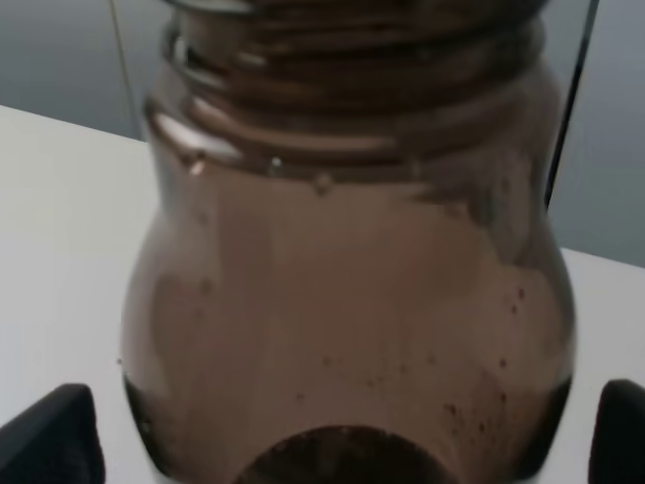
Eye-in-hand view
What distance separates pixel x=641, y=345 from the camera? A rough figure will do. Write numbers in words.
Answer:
twenty-nine centimetres
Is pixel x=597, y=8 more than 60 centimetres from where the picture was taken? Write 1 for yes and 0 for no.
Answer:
0
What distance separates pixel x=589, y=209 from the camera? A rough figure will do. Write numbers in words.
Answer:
forty-eight centimetres
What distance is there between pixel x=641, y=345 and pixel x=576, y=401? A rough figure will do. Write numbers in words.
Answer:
five centimetres
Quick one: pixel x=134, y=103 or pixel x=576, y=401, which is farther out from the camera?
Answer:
pixel x=134, y=103
